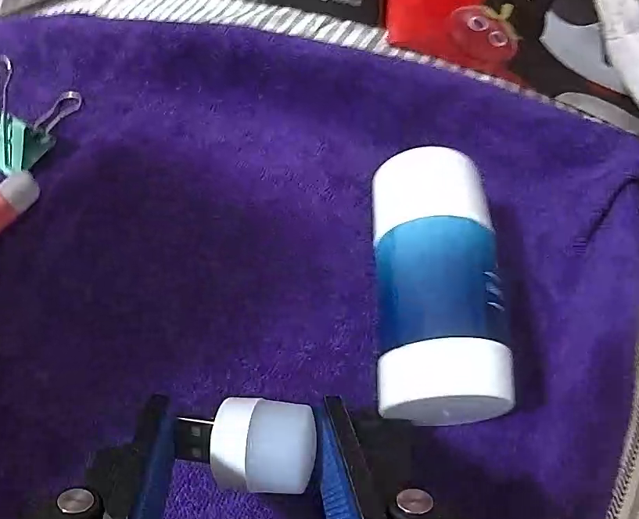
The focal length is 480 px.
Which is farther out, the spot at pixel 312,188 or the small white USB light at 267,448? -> The spot at pixel 312,188.
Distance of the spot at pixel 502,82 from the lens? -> 21.2 centimeters.
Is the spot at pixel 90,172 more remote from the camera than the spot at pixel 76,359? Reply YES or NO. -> YES.
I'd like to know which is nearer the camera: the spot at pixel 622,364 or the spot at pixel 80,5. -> The spot at pixel 622,364.
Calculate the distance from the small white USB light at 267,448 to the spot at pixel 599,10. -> 17.4 centimeters.
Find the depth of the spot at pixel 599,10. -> 13.2 centimeters.
